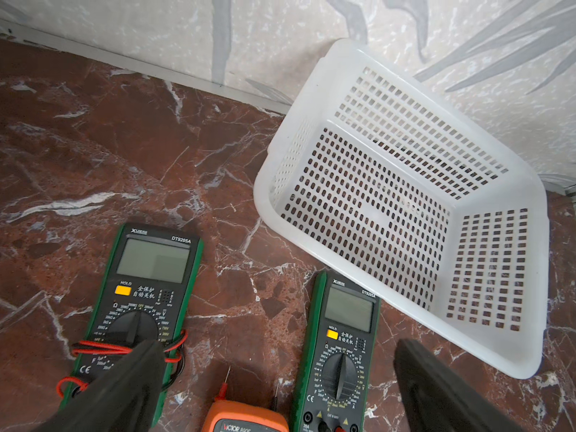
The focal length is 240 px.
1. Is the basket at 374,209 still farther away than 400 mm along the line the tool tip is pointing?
no
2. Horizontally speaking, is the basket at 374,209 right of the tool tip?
yes
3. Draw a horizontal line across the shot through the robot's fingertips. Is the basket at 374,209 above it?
yes
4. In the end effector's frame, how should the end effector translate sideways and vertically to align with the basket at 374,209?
right 147 mm, down 73 mm
